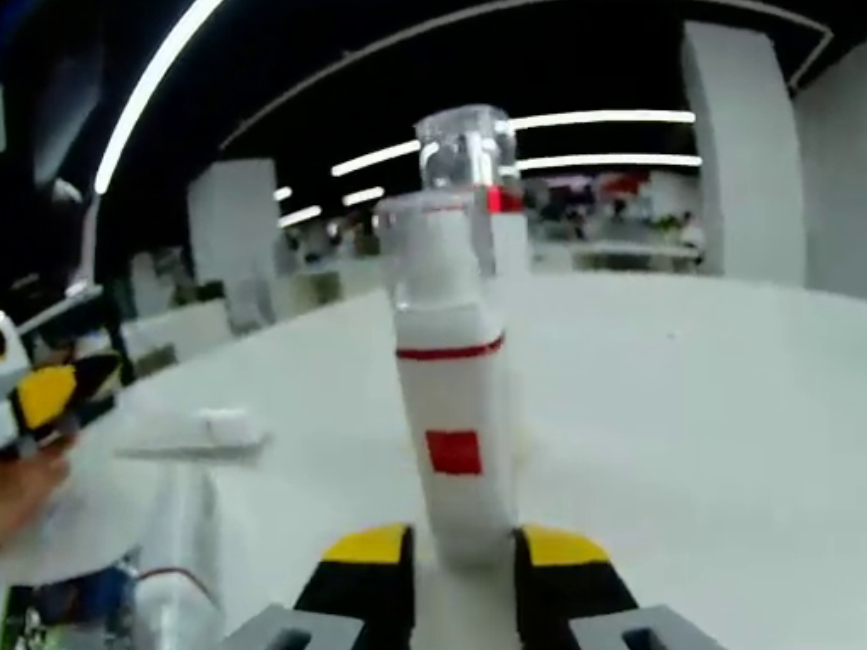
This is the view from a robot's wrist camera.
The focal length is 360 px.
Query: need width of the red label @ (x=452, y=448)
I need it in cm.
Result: Looks like 1.4 cm.
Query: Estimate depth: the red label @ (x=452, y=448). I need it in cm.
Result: Roughly 9.7 cm.
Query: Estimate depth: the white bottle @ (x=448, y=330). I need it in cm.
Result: Looks like 8.4 cm.
